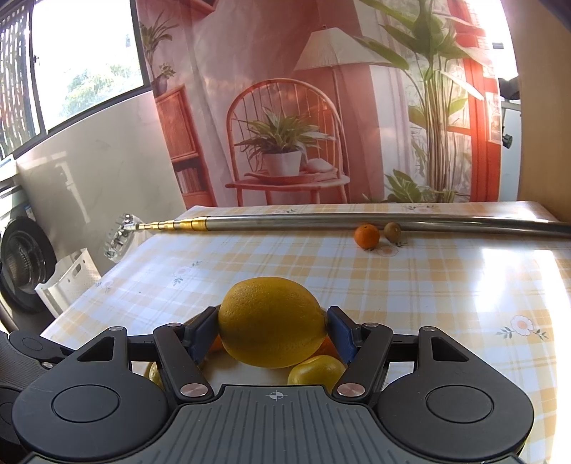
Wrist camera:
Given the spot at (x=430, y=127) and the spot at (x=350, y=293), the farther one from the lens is the spot at (x=430, y=127).
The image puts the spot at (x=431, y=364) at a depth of 6.1 cm.
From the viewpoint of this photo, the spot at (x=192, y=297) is 35.9 cm away.
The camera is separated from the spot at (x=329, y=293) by 31.2 cm.
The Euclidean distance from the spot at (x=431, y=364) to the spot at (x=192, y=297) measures 33.9 cm.
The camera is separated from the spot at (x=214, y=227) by 53.4 cm.
